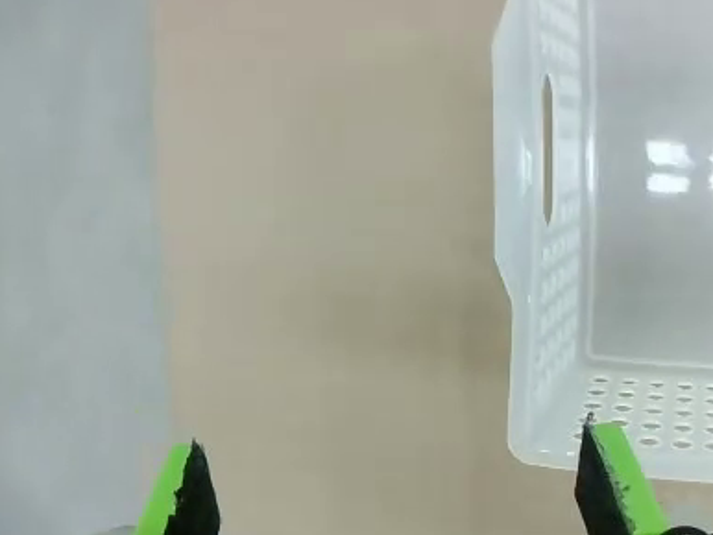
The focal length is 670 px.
1. What's the camera's distance to the basket at (523, 161)?
Approx. 20.5 cm
2. What distance is the surface at (13, 275) from the camera at?
Approx. 186.5 cm
3. Give me the depth of the surface at (573, 332).
Approx. 27.3 cm
